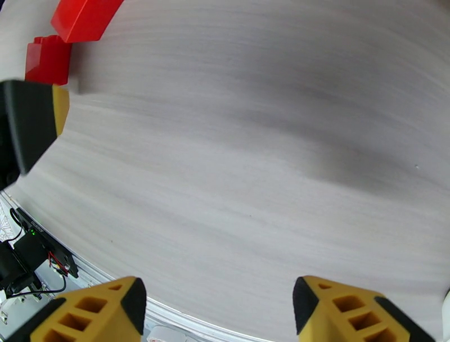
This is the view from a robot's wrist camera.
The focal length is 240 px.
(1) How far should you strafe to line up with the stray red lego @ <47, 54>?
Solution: left: 5.2 inches
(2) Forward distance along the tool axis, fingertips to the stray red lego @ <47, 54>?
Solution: 3.4 inches
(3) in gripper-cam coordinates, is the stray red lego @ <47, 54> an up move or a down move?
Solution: up
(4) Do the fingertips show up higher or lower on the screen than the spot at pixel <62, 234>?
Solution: lower
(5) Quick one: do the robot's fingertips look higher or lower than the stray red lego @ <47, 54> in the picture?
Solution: lower
